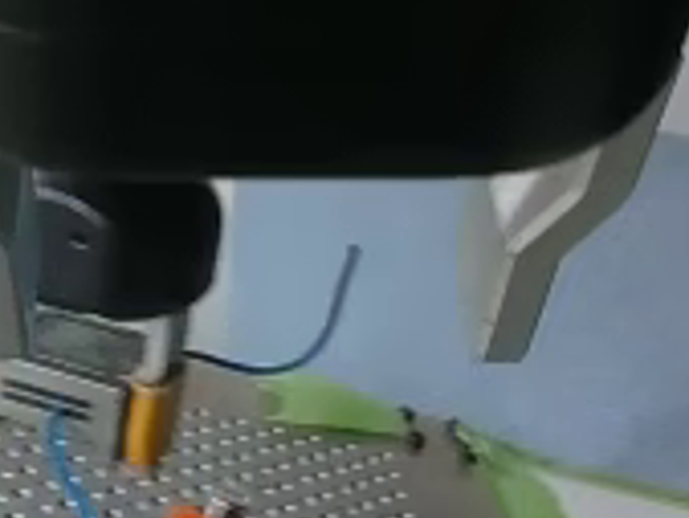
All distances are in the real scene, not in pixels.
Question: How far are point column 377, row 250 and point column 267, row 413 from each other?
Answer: Close to 30.1 centimeters.

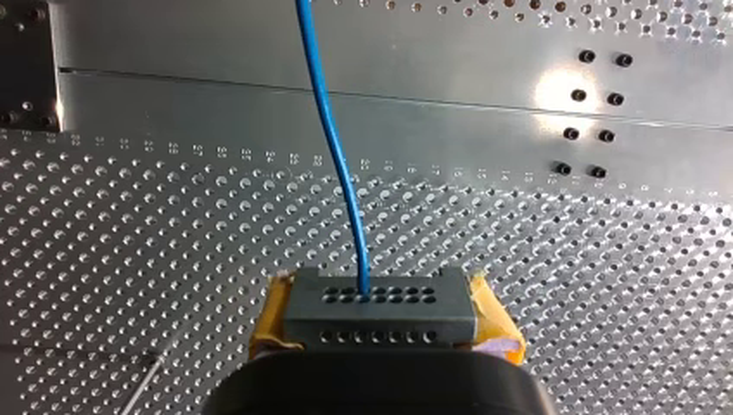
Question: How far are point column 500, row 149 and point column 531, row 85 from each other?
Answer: Close to 5.6 centimeters.

